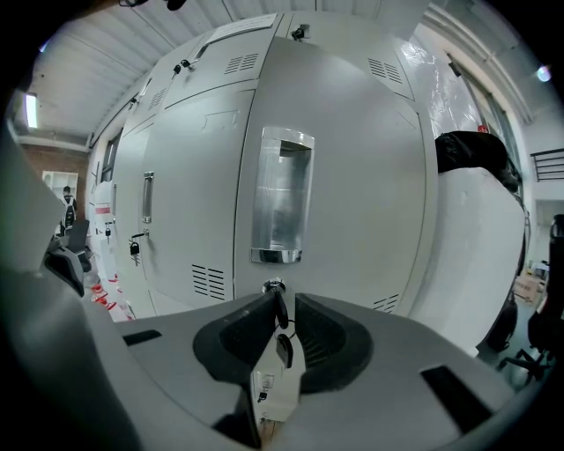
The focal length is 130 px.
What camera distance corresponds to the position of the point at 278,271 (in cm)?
19.2

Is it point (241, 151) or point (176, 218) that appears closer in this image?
point (241, 151)

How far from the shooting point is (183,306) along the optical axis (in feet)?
0.759

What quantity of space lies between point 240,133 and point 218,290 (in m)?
0.270

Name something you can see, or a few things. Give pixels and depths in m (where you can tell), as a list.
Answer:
- key (282, 314)
- recessed metal handle (282, 199): 0.181 m

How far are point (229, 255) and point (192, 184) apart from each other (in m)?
0.139

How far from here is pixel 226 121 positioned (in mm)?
179

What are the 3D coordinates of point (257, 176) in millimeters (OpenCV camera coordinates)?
(-37, -72, 182)

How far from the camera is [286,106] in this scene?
0.542 ft

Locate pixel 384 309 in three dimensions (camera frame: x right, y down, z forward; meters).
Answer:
(0.177, 0.146, 0.177)

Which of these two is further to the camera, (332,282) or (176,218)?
(176,218)

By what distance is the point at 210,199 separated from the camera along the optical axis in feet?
0.641

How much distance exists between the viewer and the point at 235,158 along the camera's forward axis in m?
0.184

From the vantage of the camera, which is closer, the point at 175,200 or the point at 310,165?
the point at 310,165

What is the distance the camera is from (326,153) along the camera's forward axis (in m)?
0.166

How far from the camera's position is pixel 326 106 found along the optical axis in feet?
0.516

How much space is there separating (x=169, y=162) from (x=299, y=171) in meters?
0.255

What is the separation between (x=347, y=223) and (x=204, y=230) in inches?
8.80
